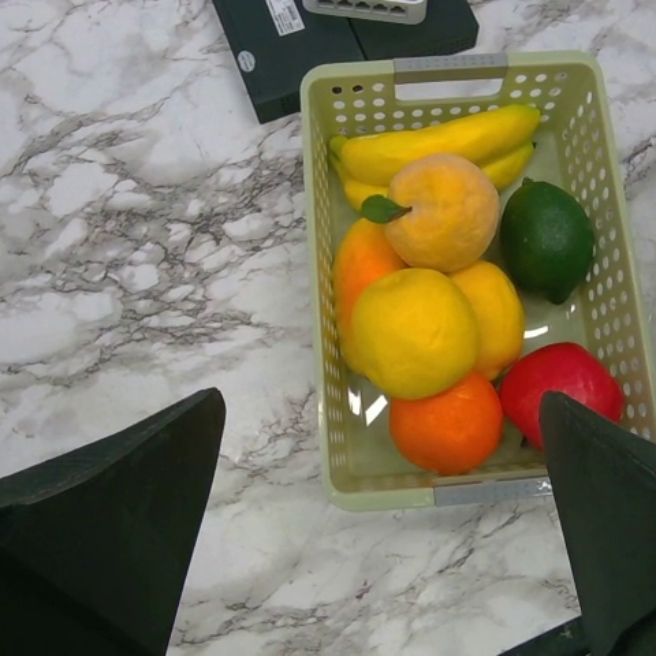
lateral offset of the food at (447, 433) from the gripper fingers? -> 3.3cm right
How distant is the pale yellow-green slotted basket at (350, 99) from the gripper fingertips? -> 30.8cm
How far is it, along the gripper's heading, from the fingertips to the food at (447, 433)? -> 8.3cm
